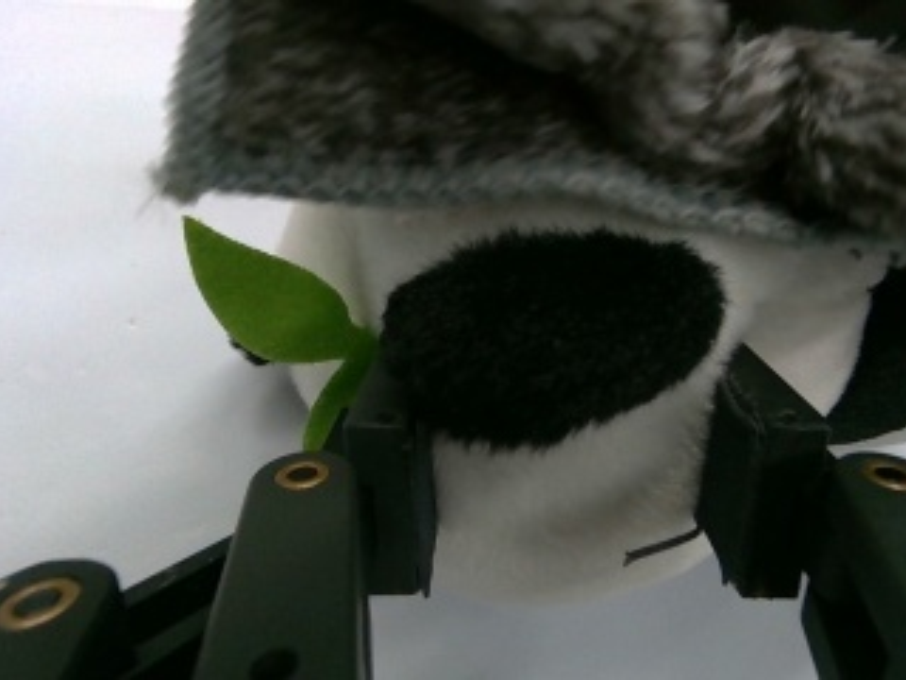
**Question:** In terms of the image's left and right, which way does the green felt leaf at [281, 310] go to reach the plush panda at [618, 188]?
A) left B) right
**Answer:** B) right

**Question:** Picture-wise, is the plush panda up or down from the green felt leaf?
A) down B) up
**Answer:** B) up

